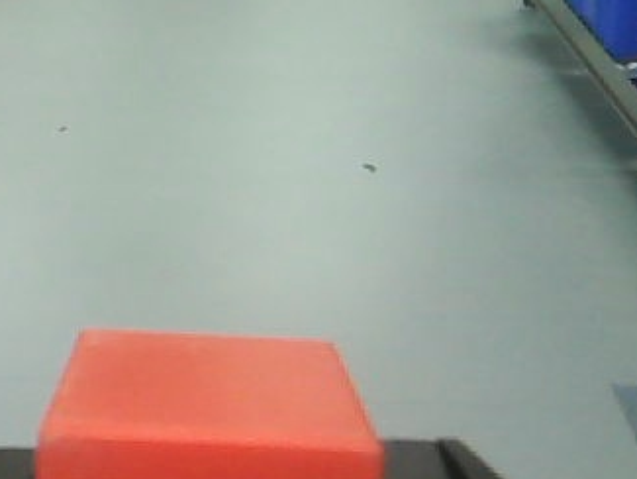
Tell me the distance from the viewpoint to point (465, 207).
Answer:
1.990 meters
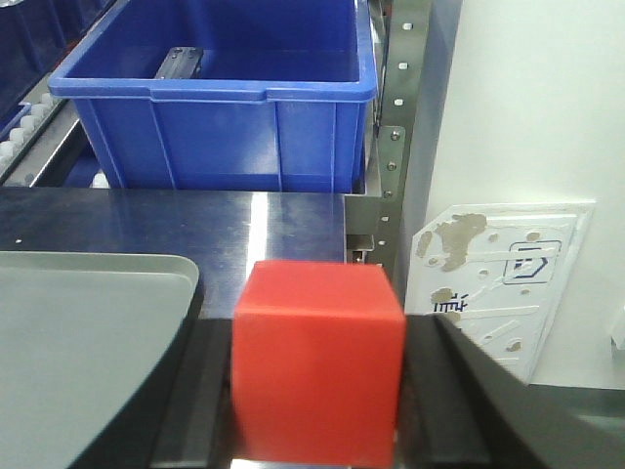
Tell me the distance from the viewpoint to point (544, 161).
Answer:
0.817 meters
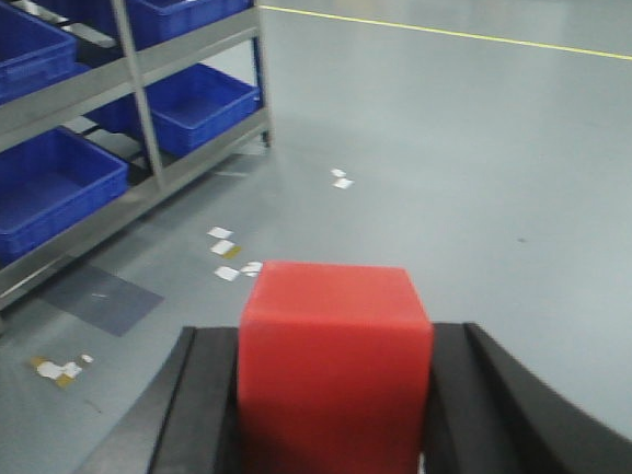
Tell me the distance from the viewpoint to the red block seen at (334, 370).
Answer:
0.096 meters
